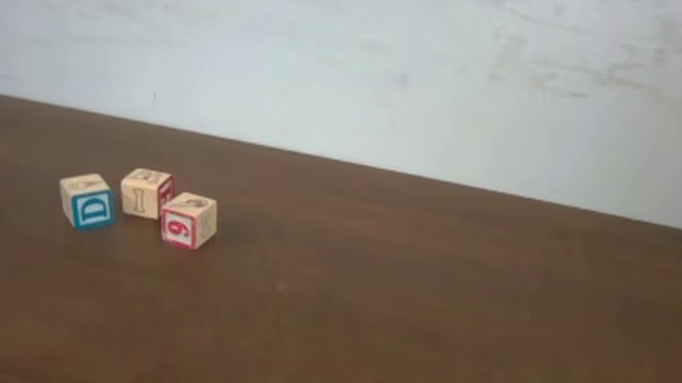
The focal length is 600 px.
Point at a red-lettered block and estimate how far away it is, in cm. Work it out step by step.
Position in the image: (189, 217)
Endpoints: (162, 220), (217, 220)
Size in the image = 217 - 162 = 55 px
True size ≈ 4.1 cm
Depth = focal length × true size / size in the image = 600 × 4.1 / 55 = 44.7 cm
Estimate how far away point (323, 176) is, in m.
0.60
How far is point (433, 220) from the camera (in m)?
0.56
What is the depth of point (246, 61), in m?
0.62
